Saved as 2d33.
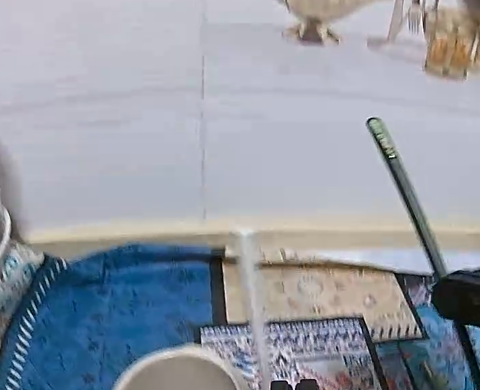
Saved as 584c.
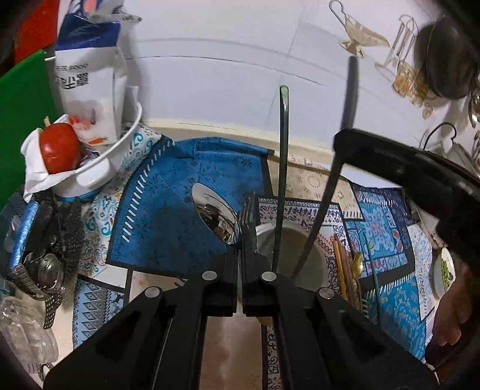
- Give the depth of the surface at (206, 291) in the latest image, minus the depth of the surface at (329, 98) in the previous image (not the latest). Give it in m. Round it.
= -0.34
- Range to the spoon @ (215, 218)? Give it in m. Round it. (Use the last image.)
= 0.10
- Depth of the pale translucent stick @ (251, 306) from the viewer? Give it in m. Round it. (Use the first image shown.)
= 0.43
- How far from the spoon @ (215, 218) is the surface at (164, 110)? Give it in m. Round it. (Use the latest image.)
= 0.28
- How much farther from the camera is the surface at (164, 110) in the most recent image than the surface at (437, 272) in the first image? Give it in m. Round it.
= 0.12
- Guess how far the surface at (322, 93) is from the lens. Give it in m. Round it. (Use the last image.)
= 0.26
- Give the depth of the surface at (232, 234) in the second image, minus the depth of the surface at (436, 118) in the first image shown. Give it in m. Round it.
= -0.32
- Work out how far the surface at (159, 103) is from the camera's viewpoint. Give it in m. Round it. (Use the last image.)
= 0.28
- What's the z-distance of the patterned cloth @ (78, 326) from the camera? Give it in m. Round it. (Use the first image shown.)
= 0.40
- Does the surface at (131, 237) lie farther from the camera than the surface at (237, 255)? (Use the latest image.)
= yes
